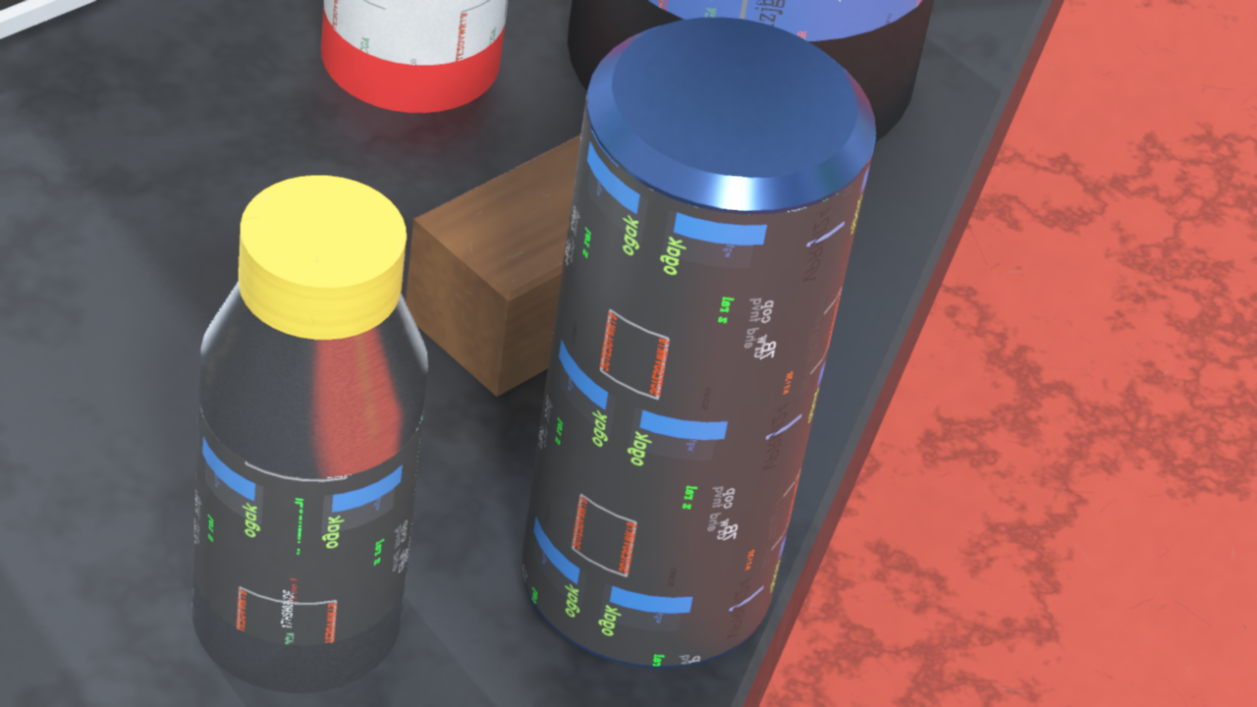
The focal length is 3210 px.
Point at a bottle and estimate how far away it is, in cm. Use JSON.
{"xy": [308, 442], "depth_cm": 59.1}
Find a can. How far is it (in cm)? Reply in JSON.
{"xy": [690, 335], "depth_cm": 58.7}
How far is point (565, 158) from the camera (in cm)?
72.0
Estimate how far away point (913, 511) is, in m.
1.768
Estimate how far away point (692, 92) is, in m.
0.580
